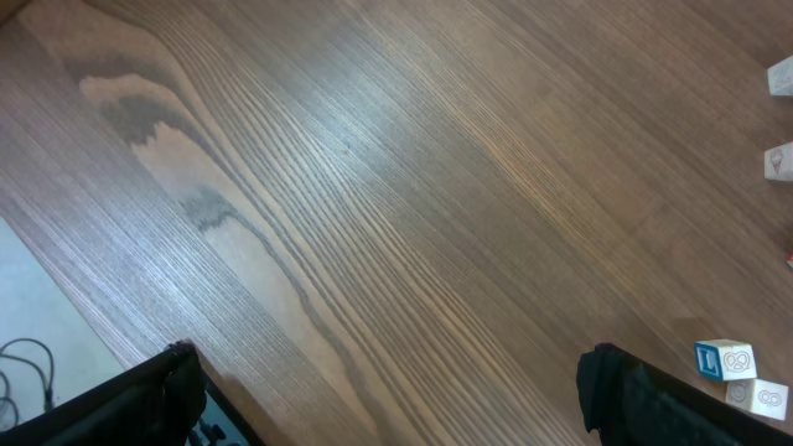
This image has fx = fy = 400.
**Question:** Is the gripper currently to the right of the pale cube seen at x=725, y=357, so that it must move left?
A. Yes B. No
**Answer:** B

**Question:** Advance the TCP 8 centimetres along its approach direction: would it remain short of the pale cube seen at x=725, y=357?
A. Yes B. No
**Answer:** A

